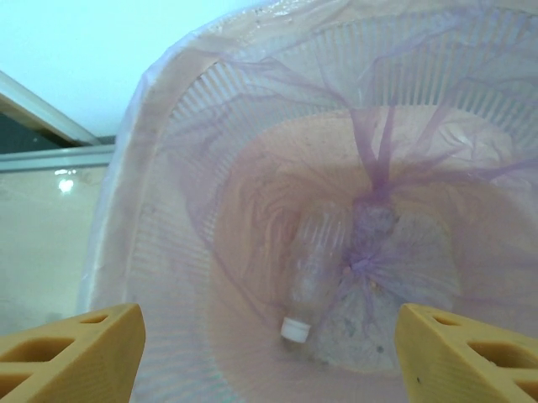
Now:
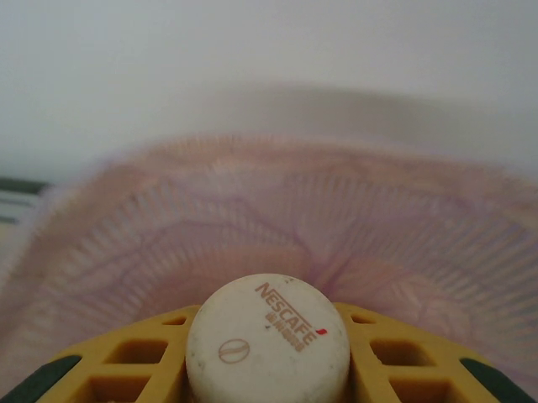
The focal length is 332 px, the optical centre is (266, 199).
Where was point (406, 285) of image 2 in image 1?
[452, 124]
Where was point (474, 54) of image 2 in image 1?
out of view
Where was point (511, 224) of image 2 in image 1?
[521, 15]
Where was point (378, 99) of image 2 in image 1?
out of view
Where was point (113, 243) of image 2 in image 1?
[194, 115]
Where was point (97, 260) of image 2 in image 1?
[186, 127]
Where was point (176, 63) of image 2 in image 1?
out of view
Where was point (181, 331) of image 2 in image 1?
on the gripper
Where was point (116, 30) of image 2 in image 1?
out of view
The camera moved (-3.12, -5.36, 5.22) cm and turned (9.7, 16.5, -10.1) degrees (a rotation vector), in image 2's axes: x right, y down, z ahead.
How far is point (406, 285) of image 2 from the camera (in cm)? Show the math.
Match in image 1: (452, 124)
Lens distortion: small
Without the rotation = (452, 124) rotated by (-9.7, -16.5, 10.1) degrees = (344, 208)
Disparity in y = 208 - 285 = -77 px
Pixels from centre = 208 - 199 = 9 px
Depth = (focal length * move down - pixels from centre * move ahead) / disparity = (332 * (-5.36) - 9 * 5.22) / (-77) = (-1779.52 - 46.98) / (-77) = -1826.5 / (-77) = 23.7 cm
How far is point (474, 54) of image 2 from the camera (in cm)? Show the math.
Match in image 1: out of view, so can't triangulate
Depth by eye ~ 28.0 cm
